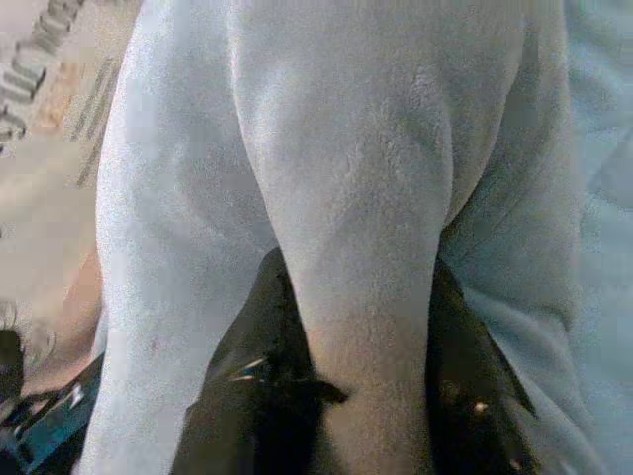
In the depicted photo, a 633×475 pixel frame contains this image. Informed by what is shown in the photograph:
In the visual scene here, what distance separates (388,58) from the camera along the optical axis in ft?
0.21

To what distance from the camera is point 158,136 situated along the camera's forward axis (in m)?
0.11

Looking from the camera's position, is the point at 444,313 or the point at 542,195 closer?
the point at 444,313

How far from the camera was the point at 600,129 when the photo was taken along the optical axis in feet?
0.40

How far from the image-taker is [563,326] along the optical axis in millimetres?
107

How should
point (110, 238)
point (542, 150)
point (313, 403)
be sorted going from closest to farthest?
point (313, 403), point (542, 150), point (110, 238)

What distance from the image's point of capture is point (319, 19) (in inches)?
2.63

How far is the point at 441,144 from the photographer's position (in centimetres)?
6.4

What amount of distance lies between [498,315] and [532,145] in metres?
0.04

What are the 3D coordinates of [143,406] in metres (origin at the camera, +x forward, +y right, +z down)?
(0.101, -0.043, 0.044)

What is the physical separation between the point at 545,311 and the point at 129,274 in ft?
0.37

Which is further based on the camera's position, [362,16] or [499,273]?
[499,273]

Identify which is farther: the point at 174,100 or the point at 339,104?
the point at 174,100

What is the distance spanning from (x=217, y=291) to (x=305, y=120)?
5.6 cm

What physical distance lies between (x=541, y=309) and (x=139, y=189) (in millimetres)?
113

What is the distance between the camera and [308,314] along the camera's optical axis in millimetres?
60

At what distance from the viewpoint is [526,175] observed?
0.316 ft

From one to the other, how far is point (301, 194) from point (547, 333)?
0.08 metres

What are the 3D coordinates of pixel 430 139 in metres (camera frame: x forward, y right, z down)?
(0.063, 0.018, -0.015)

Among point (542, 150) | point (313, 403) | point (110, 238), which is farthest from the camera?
point (110, 238)

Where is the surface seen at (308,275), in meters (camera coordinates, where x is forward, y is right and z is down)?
(0.061, -0.001, 0.007)

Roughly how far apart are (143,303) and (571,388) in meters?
0.11

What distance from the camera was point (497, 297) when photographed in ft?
0.34
